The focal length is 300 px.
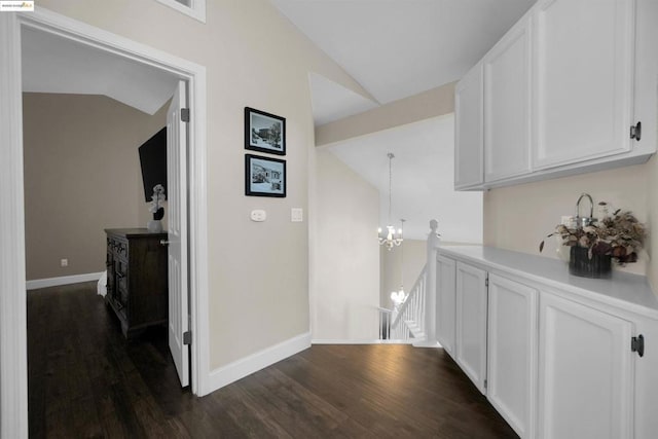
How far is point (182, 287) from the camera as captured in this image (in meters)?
2.11

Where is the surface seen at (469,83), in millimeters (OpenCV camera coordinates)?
(1071, -1035, 2312)

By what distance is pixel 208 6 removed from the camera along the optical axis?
209cm

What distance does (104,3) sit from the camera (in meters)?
1.65

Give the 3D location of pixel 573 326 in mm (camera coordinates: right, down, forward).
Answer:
(993, 435, 1232)

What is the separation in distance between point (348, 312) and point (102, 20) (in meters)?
5.54

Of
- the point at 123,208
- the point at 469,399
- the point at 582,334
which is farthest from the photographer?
the point at 123,208

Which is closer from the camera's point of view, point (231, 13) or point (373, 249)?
point (231, 13)

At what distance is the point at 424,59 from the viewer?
8.95 feet

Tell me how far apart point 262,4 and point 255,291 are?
2.29 m

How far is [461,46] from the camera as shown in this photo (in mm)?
2516

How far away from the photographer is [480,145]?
2.18 meters

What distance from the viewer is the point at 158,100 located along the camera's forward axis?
403cm

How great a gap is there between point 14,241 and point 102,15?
125 cm

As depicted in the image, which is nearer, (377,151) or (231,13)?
(231,13)

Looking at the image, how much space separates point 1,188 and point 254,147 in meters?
1.40

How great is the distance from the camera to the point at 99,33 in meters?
1.63

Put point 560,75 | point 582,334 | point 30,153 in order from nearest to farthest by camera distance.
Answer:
point 582,334
point 560,75
point 30,153

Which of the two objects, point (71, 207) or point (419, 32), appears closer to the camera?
point (419, 32)

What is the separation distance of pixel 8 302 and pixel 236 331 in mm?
1266

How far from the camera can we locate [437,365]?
2.45 metres

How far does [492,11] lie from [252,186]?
2.15 metres

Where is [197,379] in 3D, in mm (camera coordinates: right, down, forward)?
(-883, 1081, 2043)
